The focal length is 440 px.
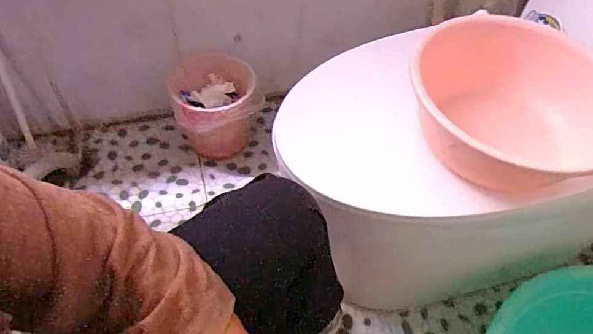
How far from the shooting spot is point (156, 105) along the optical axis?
1171 mm

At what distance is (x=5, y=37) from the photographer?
96.7 cm

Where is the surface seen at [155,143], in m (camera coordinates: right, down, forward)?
(-0.374, -0.062, 1.168)

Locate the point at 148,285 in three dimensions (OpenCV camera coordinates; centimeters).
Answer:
(-12.8, 10.3, 38.3)

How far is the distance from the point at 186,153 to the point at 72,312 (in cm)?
85.1

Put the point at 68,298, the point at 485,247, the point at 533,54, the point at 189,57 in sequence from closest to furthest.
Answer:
the point at 68,298, the point at 533,54, the point at 485,247, the point at 189,57

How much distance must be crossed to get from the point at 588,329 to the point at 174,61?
40.75 inches

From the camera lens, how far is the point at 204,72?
1.123 meters

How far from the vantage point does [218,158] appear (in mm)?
1175

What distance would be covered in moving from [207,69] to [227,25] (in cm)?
17.8

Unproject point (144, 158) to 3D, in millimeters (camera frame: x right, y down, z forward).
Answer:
(-398, -22, 1157)

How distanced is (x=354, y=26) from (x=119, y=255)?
3.520 feet

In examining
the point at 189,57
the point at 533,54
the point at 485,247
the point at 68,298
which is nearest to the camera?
the point at 68,298

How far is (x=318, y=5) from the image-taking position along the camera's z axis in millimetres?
1213

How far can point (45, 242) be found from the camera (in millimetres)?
343

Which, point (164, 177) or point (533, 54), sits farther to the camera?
point (164, 177)

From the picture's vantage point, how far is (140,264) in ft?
1.255

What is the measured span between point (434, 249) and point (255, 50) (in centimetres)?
77.5

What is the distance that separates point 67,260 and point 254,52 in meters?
1.063

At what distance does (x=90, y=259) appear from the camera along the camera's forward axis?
1.189ft

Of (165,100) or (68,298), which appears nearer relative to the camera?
(68,298)

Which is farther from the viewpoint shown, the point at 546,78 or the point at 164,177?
the point at 164,177

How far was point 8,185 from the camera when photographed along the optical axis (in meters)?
0.328
